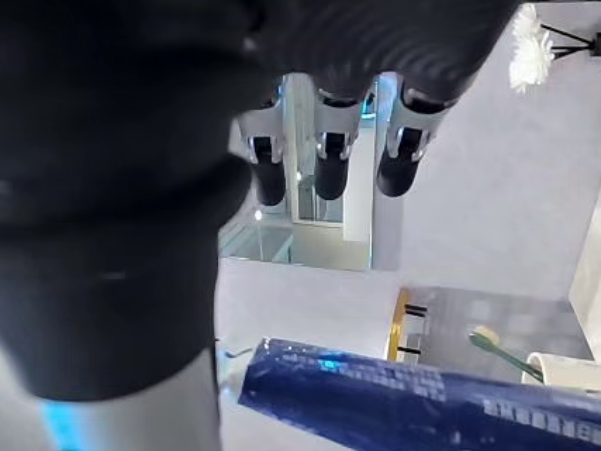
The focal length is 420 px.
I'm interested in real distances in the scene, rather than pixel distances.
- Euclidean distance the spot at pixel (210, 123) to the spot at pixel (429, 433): 0.114 metres
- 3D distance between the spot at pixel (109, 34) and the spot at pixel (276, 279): 0.799 metres
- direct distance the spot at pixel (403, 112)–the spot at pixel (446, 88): 0.037 metres
